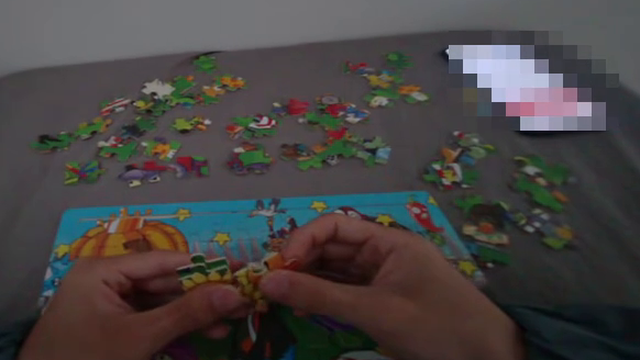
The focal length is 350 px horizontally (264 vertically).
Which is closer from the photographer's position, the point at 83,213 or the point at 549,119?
the point at 83,213

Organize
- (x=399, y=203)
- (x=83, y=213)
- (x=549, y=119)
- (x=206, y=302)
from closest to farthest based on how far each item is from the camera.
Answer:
(x=206, y=302), (x=83, y=213), (x=399, y=203), (x=549, y=119)

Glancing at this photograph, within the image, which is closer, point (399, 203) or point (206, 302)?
point (206, 302)

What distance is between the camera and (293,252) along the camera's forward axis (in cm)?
21.6

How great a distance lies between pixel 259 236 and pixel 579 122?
326mm

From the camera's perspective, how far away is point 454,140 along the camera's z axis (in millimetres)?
379

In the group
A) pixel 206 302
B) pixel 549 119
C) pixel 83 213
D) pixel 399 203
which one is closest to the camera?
pixel 206 302

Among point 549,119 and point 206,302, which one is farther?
point 549,119

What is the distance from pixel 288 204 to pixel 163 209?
0.103 m

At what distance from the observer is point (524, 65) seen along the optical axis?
418mm

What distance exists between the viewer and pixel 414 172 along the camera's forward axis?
0.351 metres

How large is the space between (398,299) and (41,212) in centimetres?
25.9

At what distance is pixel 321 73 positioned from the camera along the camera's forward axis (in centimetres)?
40.4

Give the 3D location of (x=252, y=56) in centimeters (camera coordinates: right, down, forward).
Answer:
(-7.4, -19.5, 39.9)

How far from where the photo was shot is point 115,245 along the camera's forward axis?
0.257m

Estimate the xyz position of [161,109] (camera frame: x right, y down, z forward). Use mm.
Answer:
(-158, -93, 331)

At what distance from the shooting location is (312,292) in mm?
203

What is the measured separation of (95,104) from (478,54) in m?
0.425

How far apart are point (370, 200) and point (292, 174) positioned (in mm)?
65

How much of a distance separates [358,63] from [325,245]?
0.977 feet

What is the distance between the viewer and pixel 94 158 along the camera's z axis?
0.288 m

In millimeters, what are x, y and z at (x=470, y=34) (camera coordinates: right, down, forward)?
(189, -250, 497)

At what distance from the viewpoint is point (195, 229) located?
0.280 meters
